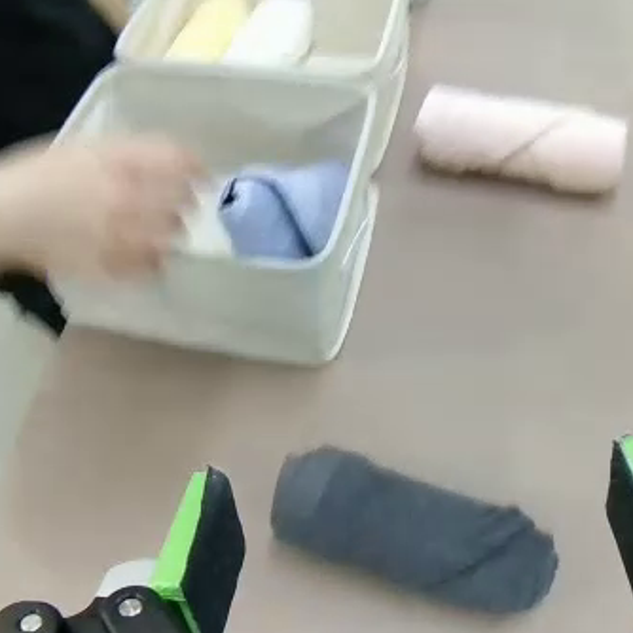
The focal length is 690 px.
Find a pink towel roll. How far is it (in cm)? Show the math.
Location: (565, 146)
Endpoints: (415, 124), (623, 157)
Size in pixels = sqrt((623 - 415)^2 + (157 - 124)^2) = 211 px
Physical size ≈ 21.9 cm
Depth = focal length * physical size / size in pixels = 690 * 21.9 / 211 = 71.6 cm
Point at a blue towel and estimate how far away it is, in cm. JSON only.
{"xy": [279, 211], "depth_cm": 51.0}
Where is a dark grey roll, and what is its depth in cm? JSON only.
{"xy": [463, 552], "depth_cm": 44.1}
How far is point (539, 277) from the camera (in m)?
0.652
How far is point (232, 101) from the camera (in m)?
0.656
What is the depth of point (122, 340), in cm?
62.4
